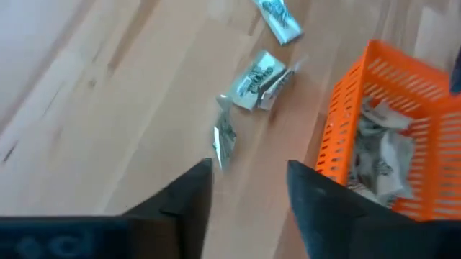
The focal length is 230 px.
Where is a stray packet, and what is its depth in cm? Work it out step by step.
Location: (225, 133)
Endpoints: (224, 96), (224, 168)
Size in pixels = 168 - 96 = 72 px
Real size: about 6.3 cm
Distance from the camera = focal length * real size / size in pixels = 230 * 6.3 / 72 = 20.1 cm
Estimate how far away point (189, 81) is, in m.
0.203
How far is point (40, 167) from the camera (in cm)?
16.6
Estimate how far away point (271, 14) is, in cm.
22.9
